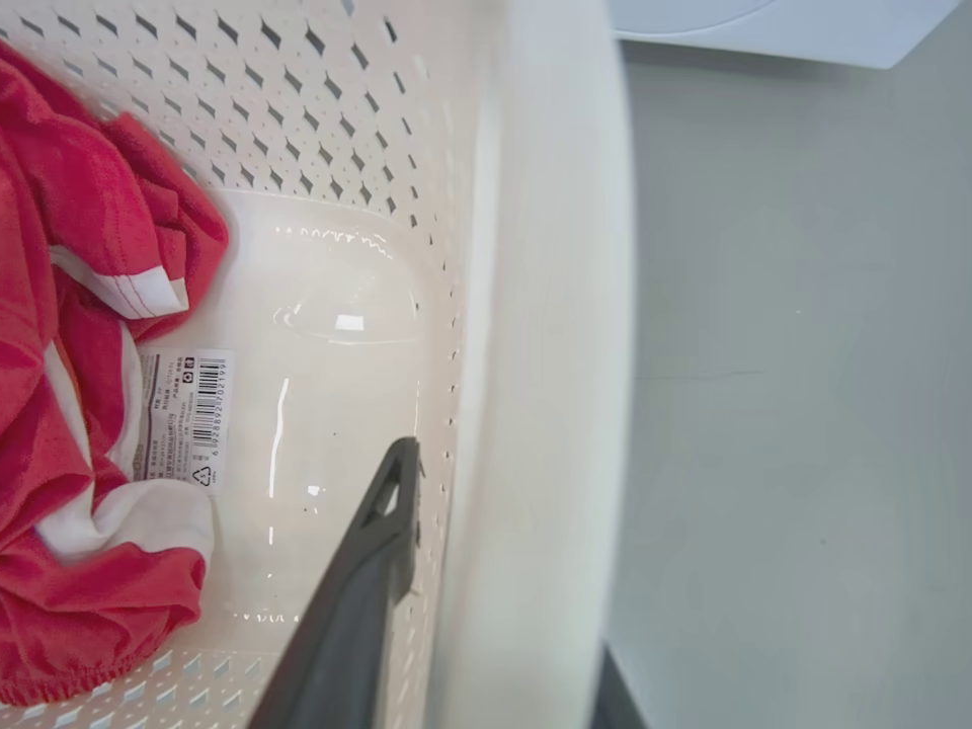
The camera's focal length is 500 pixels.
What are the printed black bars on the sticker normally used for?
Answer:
Scanning to identify a product
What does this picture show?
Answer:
A close view from above looks past a pale rim into a perforated plastic basket with red and white fabric inside, beside a plain grey surface.
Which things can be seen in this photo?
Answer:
A white perforated basket, red and white cloth, a printed sticker, dark gripper parts, a grey surface and part of a white object at the top are in view.
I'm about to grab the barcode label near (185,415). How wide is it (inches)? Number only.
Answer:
1.1
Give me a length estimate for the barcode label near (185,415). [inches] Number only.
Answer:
1.9
